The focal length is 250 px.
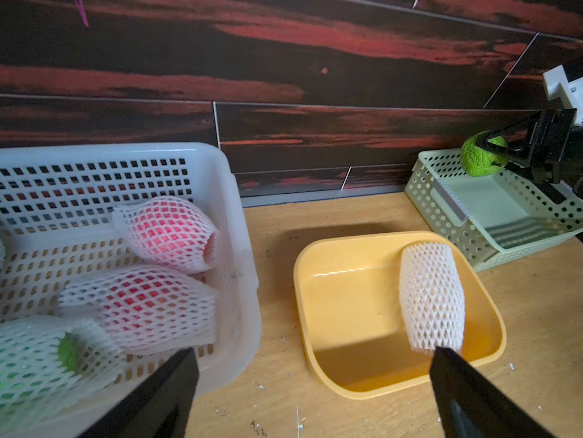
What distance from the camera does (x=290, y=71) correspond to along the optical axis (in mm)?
290

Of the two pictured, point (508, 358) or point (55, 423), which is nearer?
point (55, 423)

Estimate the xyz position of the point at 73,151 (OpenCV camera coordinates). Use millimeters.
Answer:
(-231, -67, 282)

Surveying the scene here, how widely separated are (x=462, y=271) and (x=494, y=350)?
9.6 cm

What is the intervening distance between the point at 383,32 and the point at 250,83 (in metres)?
0.162

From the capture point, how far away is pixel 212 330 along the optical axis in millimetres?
243

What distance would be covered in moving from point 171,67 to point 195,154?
3.43 inches

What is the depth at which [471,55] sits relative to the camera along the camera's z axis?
32.6 cm

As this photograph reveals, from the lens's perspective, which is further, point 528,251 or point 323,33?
point 528,251

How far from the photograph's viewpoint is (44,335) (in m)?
0.195

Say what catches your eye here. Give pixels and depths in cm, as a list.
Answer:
- green basket (501,212): 48.3 cm
- yellow tub (349,296): 33.2 cm
- bare green apple (478,160): 36.3 cm

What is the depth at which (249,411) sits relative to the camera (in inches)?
9.90

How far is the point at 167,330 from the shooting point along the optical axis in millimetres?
228

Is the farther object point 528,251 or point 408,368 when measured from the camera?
point 528,251

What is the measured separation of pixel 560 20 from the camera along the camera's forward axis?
0.319 m

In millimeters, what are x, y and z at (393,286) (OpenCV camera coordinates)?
(151, 93, 349)

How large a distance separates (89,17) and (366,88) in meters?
0.291

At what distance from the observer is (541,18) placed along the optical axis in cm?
30.9
